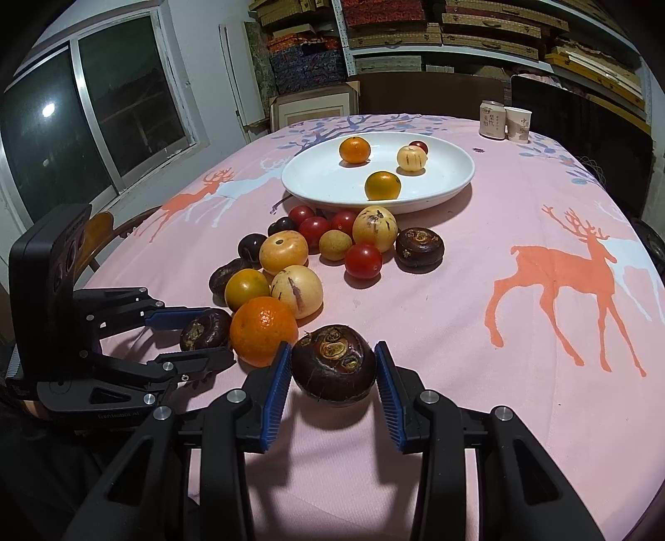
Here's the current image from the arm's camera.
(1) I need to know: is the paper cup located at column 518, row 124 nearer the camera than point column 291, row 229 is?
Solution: no
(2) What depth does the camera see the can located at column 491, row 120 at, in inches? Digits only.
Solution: 16.0
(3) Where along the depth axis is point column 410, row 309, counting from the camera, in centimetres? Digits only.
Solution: 17.8
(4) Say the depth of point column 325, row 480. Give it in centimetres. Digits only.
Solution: 10.4
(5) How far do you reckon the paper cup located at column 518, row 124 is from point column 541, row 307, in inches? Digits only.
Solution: 20.3
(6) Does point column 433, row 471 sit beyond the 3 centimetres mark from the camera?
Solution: yes
